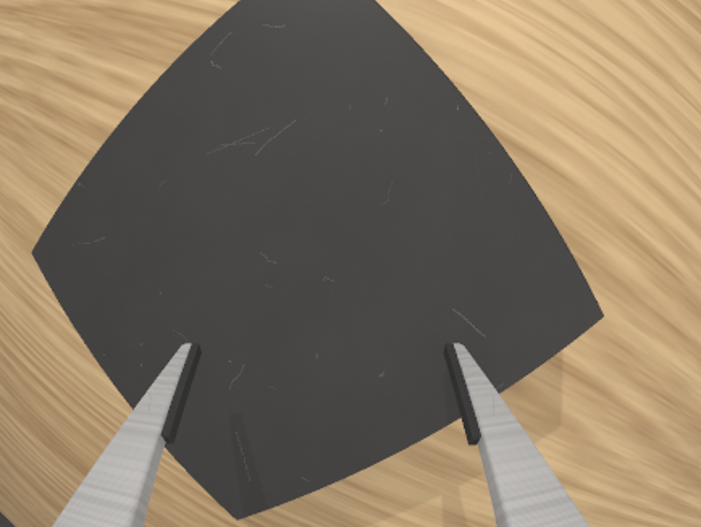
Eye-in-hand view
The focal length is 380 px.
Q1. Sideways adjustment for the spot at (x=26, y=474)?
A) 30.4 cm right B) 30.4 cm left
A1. B

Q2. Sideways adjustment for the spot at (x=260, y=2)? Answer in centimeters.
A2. 2.0 cm left.

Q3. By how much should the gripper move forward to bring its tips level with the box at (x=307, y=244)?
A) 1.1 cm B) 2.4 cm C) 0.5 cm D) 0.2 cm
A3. B

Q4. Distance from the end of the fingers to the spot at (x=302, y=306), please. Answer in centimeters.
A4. 1.8 cm.

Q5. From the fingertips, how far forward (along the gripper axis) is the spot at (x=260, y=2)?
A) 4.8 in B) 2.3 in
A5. B

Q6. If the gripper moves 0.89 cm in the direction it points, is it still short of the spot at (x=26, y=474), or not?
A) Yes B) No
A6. A

